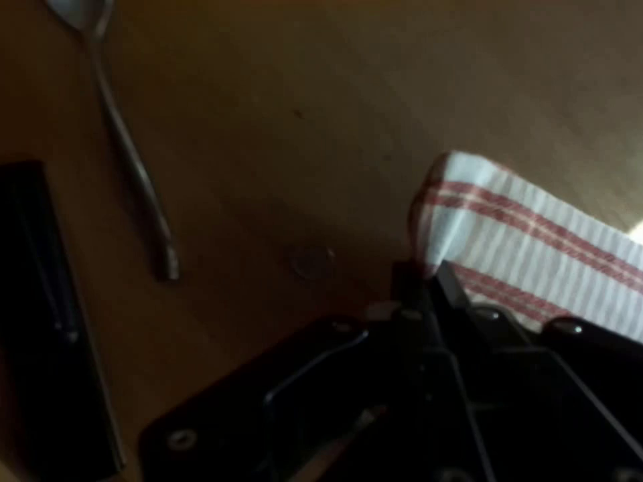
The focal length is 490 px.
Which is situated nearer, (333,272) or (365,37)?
(365,37)

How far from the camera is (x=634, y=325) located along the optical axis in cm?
20.7

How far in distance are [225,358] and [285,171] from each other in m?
0.123

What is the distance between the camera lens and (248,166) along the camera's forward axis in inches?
11.16

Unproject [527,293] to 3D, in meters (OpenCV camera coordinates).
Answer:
(0.080, 0.021, 0.190)

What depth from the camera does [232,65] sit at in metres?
0.276

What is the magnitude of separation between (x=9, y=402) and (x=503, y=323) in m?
0.356

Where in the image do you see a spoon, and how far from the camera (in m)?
(128, 151), 0.296 m

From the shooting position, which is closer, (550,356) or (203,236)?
(550,356)

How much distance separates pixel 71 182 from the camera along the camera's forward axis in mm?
309

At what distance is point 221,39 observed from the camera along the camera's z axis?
0.275 metres

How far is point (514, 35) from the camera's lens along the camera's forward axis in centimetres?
24.4

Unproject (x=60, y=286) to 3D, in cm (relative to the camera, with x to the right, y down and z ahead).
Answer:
(-16.3, 2.8, 31.0)

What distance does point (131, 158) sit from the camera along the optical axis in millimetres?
297

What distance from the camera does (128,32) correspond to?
0.286 metres

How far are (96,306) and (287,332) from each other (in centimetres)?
12.7

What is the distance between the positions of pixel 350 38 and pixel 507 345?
0.201m

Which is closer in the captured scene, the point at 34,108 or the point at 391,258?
the point at 391,258
